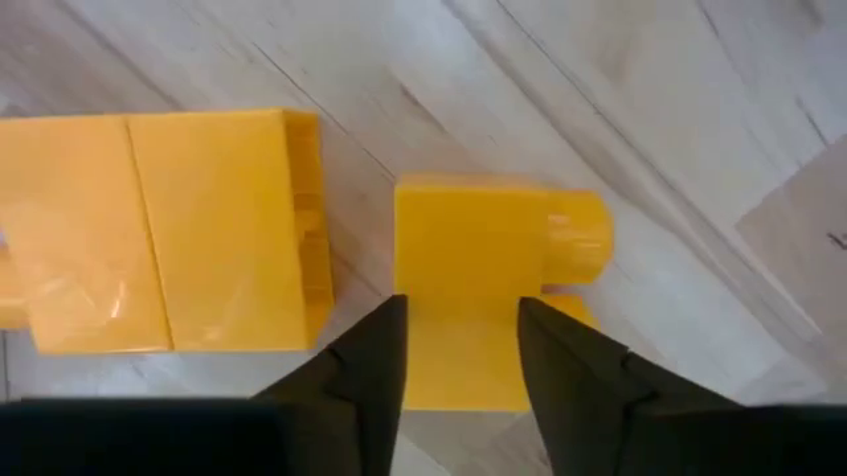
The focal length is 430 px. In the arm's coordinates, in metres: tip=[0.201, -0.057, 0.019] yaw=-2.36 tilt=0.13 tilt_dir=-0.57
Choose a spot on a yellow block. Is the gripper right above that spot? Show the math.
Yellow block: pixel (483, 286)
Where the gripper would land: (464, 309)
Offset right in the picture ≈ 0.005 m
Offset up in the picture ≈ 0.006 m
Picture right, in the arm's axes = (cos(yaw), sin(yaw)) = (cos(-2.36), sin(-2.36)) = (-0.710, -0.704)
Picture up, in the arm's axes = (-sin(yaw), cos(yaw)) = (0.704, -0.710)
Move = offset right × picture right + offset up × picture up = 0.005 × (-0.710, -0.704) + 0.006 × (0.704, -0.710) = (0.001, -0.008) m
Goal = tip + move = (0.201, -0.057) + (0.001, -0.008) = (0.202, -0.065) m
Distance to move = √(0.001² + (-0.008)²) = 0.008 m
Lined up (within 0.02 m)? 0.008 < 0.02, so yes
